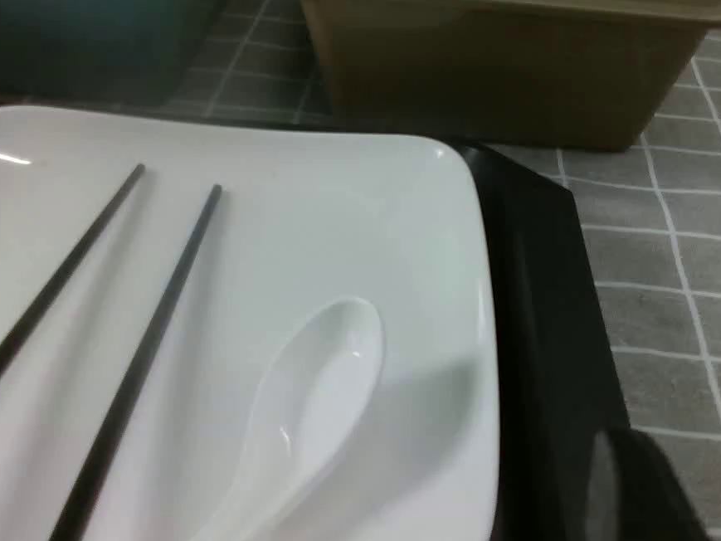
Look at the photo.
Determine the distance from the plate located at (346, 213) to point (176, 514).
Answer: It comes to 15.3 centimetres.
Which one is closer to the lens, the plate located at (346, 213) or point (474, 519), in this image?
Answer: The nearer one is point (474, 519).
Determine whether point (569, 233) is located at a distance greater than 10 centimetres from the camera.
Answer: yes
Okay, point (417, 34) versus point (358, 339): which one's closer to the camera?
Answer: Point (358, 339) is in front.
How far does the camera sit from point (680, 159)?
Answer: 39.2 centimetres or so.
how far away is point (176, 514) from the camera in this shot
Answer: 22.9 centimetres from the camera.
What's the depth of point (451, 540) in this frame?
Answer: 21.9 centimetres or so.
